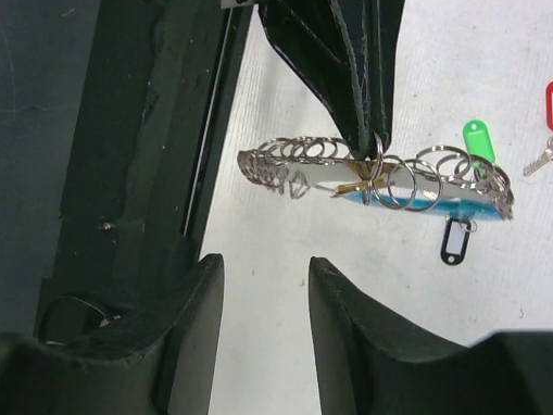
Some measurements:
(1) Quick one: point [139, 72] nearer the lens than the yellow key at pixel [356, 187]?
A: No
B: Yes
Solution: A
(2) Guess how far point [536, 76] is from the lens.
A: 50 mm
B: 100 mm
C: 200 mm
D: 401 mm
Solution: D
(3) In this image, is point [552, 27] over 540 mm away from the camera?
A: No
B: Yes
Solution: A
(4) what depth is point [88, 154] at
A: 87 mm
B: 258 mm
C: 445 mm
D: 150 mm
Solution: C
